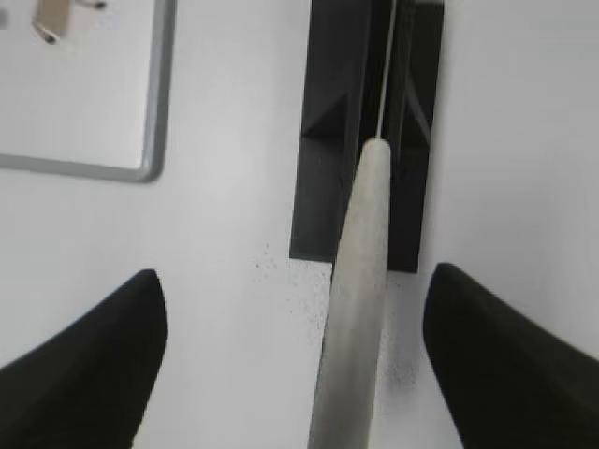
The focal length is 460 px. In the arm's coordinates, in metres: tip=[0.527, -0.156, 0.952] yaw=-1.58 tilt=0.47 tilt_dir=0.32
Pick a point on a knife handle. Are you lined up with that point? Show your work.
Knife handle: at (360, 282)
Spot straight below the gripper: (334, 251)
Offset right in the image ≈ 0.017 m
Offset up in the image ≈ 0.002 m
Image right, in the arm's axes = (cos(yaw), sin(yaw)) = (cos(-1.58), sin(-1.58)) = (-0.009, -1.000)
Image up, in the arm's axes = (-sin(yaw), cos(yaw)) = (1.000, -0.009)
Move = offset right × image right + offset up × image up = 0.017 × (-0.009, -1.000) + 0.002 × (1.000, -0.009) = (0.002, -0.017) m
Target = tip + move = (0.527, -0.156) + (0.002, -0.017) = (0.529, -0.173) m
Distance to move = √(0.002² + (-0.017)²) = 0.017 m
Lined up (within 0.02 m)? 0.017 < 0.02, so yes
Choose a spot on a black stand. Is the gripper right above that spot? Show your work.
Black stand: at (328, 140)
Spot straight below the gripper: (334, 251)
Offset right in the image ≈ -0.004 m
Offset up in the image ≈ 0.068 m
Image right, in the arm's axes = (cos(yaw), sin(yaw)) = (cos(-1.58), sin(-1.58)) = (-0.009, -1.000)
Image up, in the arm's axes = (-sin(yaw), cos(yaw)) = (1.000, -0.009)
Move = offset right × image right + offset up × image up = -0.004 × (-0.009, -1.000) + 0.068 × (1.000, -0.009) = (0.068, 0.003) m
Target = tip + move = (0.527, -0.156) + (0.068, 0.003) = (0.595, -0.153) m
Distance to move = √(0.068² + 0.003²) = 0.068 m
Lined up (within 0.02 m)? 0.068 ≥ 0.02, so no
